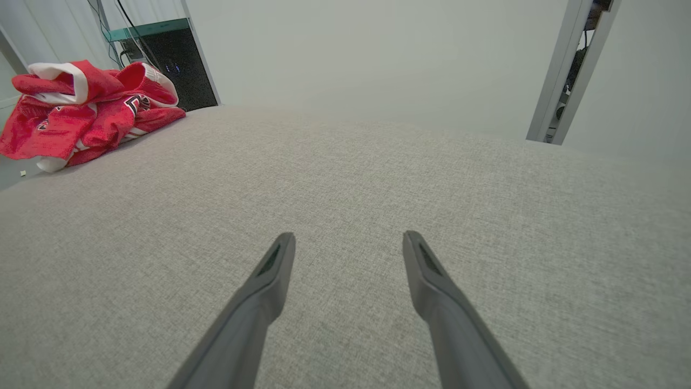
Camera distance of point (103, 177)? about 29.1 centimetres
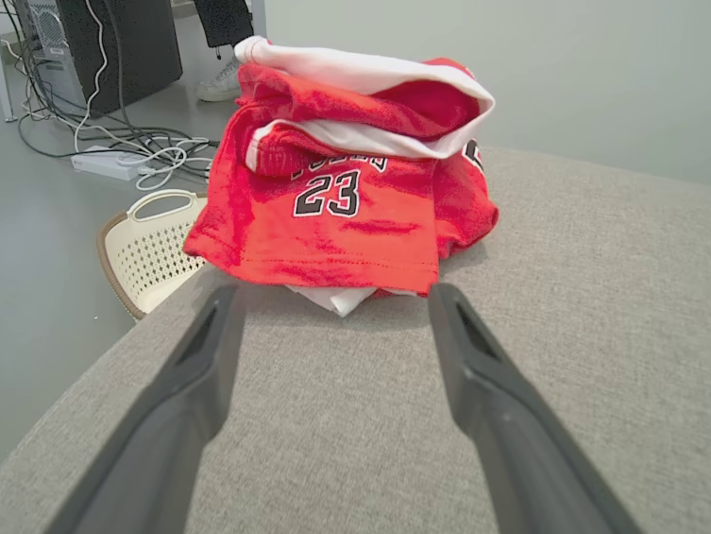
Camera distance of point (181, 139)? about 128.0 centimetres
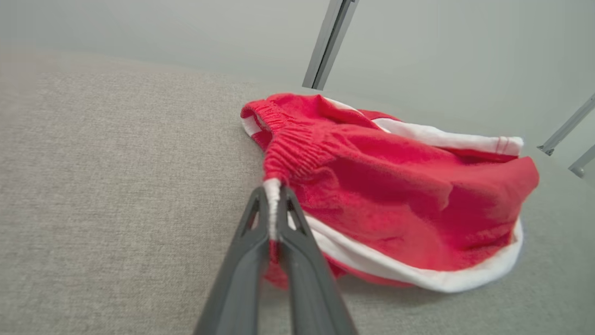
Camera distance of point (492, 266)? about 19.0 centimetres
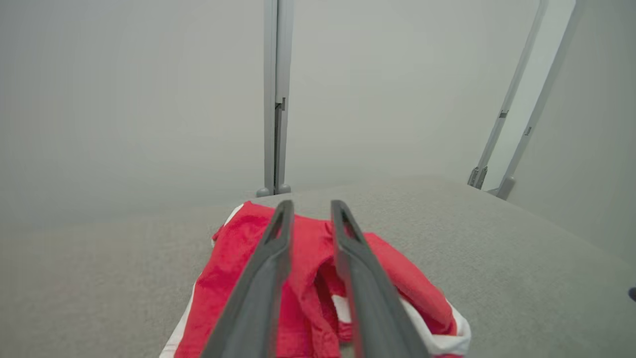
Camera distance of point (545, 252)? about 38.1 centimetres
